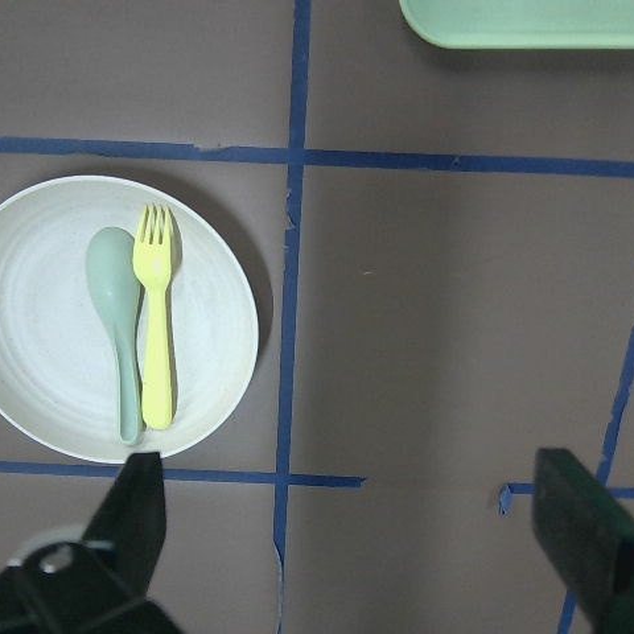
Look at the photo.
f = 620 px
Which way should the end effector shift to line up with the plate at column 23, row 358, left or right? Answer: Left
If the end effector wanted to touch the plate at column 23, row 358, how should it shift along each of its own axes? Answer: Left by 20.9 cm, down by 4.6 cm and forward by 25.7 cm
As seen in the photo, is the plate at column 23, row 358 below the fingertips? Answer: No
